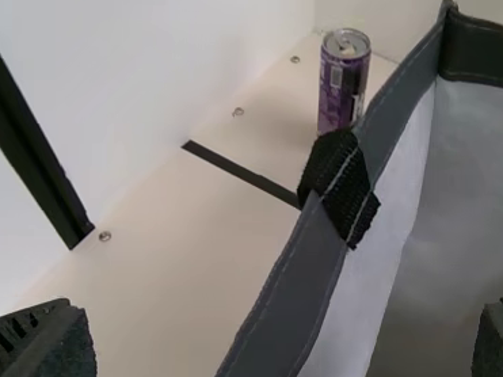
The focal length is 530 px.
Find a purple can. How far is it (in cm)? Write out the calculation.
Location: (343, 45)
Edges: (321, 80), (367, 82)
Size in pixels = sqrt((367 - 321)^2 + (82 - 80)^2) = 46 px
Physical size: about 5.3 cm
Depth = focal length * physical size / size in pixels = 530 * 5.3 / 46 = 61.1 cm
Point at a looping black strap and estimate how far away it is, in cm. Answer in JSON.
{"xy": [335, 174], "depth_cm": 17.5}
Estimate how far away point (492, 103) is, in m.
0.240
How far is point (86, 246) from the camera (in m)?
0.612
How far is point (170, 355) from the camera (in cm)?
54.6
